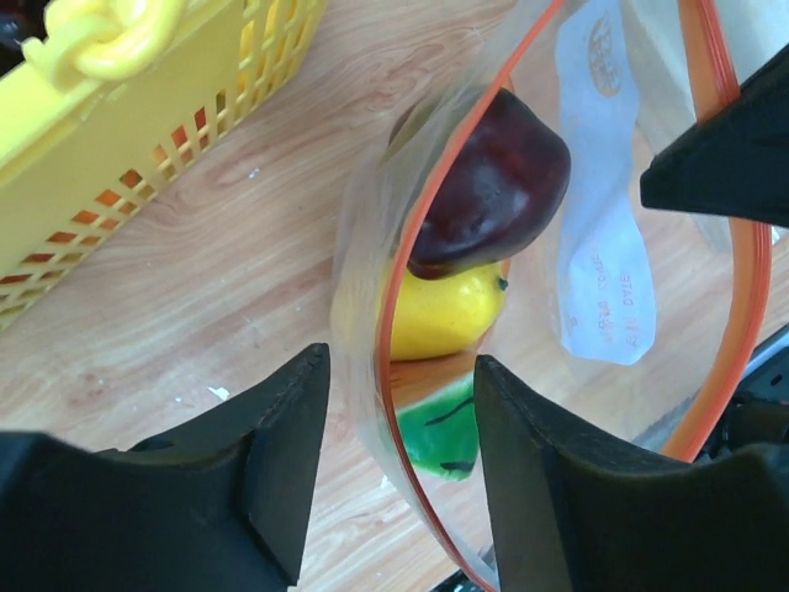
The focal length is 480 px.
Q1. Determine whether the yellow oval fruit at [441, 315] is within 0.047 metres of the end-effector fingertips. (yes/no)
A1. No.

